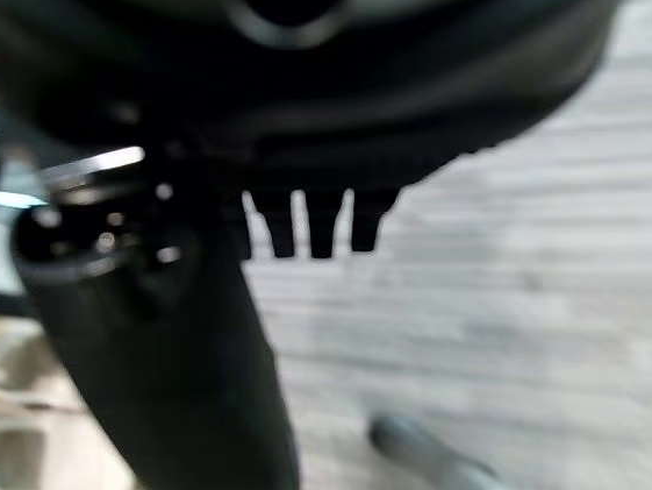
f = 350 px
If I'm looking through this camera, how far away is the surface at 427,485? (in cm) 48.1 centimetres
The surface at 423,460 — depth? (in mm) 446 millimetres
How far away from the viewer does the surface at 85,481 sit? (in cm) 32.7 centimetres
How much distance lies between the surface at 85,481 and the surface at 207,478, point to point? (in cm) 38.5 centimetres
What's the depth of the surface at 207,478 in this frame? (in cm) 6.6 centimetres
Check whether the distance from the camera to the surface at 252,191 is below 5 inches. Yes
